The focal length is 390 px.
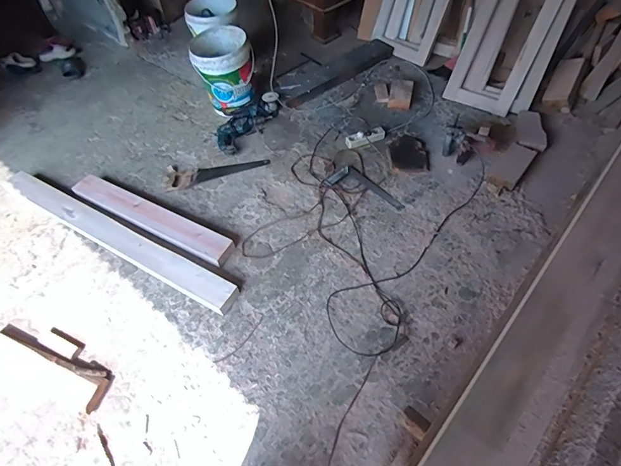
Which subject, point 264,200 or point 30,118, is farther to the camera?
point 30,118

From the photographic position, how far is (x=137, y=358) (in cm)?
143.0

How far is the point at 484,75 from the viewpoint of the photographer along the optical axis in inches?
81.50

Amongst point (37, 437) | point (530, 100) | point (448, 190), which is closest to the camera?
point (37, 437)

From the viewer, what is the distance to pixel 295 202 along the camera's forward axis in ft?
5.943

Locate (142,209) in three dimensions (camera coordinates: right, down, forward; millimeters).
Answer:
(-762, -108, 1766)

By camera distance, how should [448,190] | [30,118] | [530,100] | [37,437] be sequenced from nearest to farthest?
1. [37,437]
2. [448,190]
3. [530,100]
4. [30,118]

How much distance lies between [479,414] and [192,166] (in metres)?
1.811

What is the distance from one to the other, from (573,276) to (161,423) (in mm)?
1271

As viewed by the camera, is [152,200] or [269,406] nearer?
[269,406]

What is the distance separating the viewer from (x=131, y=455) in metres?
1.245

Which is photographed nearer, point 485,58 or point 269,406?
point 269,406

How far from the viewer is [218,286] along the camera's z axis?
4.962 ft

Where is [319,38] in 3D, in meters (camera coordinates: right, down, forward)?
(0.066, -1.325, 2.670)

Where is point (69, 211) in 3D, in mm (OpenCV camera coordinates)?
(-1082, -99, 1755)

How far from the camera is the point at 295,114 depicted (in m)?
2.164

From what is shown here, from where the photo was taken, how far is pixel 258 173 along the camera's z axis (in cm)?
193.8

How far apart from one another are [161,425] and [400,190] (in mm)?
1337

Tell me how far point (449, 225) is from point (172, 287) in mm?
1184

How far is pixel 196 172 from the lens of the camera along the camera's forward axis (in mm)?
1952

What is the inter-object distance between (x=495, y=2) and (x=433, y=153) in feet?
2.760

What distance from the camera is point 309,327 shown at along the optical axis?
4.763 ft

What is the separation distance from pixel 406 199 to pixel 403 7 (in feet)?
4.509
